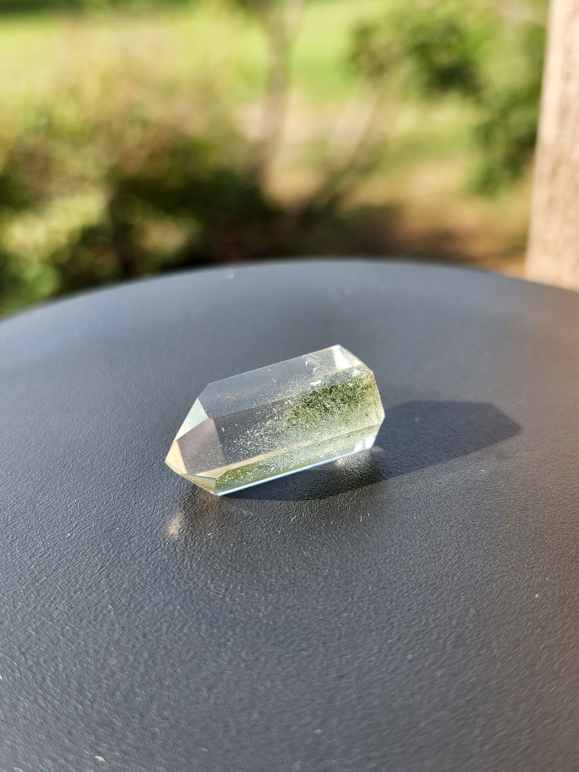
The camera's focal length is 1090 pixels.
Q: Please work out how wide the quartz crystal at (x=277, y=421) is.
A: It's about 17mm across.
